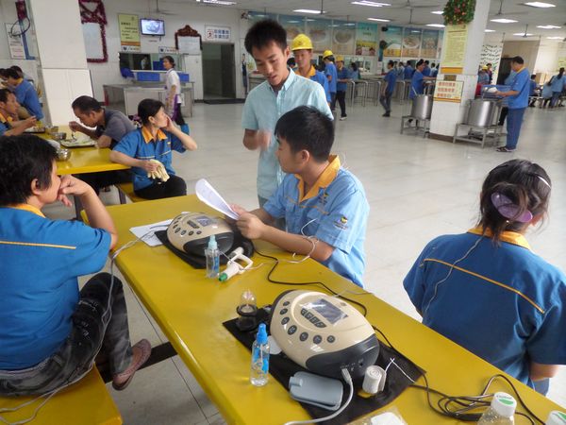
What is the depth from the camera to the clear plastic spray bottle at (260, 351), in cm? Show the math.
Edge pixels: (261, 323), (258, 386)
True span parallel to the image plane ≈ 12.7 cm
Apparent span = √((261 − 258)² + (386 − 323)²) = 63 px
Focal length ≈ 390 px
Distance = focal length × true span / apparent span = 390 × 12.7 / 63 = 78.6 cm
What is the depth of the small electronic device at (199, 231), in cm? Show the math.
Edge pixels: (167, 227), (233, 242)
True span parallel to the image plane ≈ 25.6 cm
Apparent span = √((233 − 167)² + (242 − 227)²) = 68 px
Distance = focal length × true span / apparent span = 390 × 25.6 / 68 = 146.8 cm
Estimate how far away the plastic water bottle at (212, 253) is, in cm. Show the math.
Edge pixels: (211, 235), (214, 278)
True span parallel to the image plane ≈ 13.4 cm
Apparent span = √((214 − 211)² + (278 − 235)²) = 43 px
Distance = focal length × true span / apparent span = 390 × 13.4 / 43 = 121.5 cm
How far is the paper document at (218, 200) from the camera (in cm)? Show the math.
Edge pixels: (198, 180), (235, 220)
True span parallel to the image plane ≈ 21.0 cm
Apparent span = √((235 − 198)² + (220 − 180)²) = 54 px
Distance = focal length × true span / apparent span = 390 × 21.0 / 54 = 151.7 cm
